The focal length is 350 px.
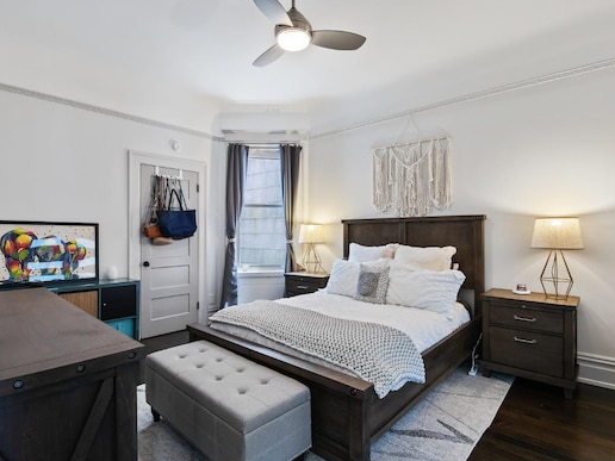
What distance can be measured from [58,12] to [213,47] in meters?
1.24

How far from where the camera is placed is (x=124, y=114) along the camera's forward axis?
406cm

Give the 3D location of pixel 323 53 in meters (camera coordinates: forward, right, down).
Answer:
(3.50, 0.16, -1.76)

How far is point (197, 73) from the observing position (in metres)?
3.91

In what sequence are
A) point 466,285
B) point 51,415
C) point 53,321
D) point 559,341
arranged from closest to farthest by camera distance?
point 51,415 < point 53,321 < point 559,341 < point 466,285

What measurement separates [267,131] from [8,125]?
9.35 ft

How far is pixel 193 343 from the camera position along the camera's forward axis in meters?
2.51

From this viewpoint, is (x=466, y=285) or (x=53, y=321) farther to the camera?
(x=466, y=285)

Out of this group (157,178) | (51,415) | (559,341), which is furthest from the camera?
(157,178)

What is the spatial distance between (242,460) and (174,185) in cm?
362

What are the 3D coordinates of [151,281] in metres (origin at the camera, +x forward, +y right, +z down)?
(4.32, -1.92, 0.63)

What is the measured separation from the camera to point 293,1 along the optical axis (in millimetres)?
2546

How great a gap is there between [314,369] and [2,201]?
11.0 ft

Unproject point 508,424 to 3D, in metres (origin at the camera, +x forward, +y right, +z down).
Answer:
(2.38, 1.35, 1.31)

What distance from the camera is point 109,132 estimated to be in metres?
3.96

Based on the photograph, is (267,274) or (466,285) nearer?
(466,285)

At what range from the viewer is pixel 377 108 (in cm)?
443

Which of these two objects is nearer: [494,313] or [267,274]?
[494,313]

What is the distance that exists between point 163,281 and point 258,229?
4.80ft

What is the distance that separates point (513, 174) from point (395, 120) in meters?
1.47

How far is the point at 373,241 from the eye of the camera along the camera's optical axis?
14.1ft

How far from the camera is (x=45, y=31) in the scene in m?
3.09

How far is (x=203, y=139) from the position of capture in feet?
15.9
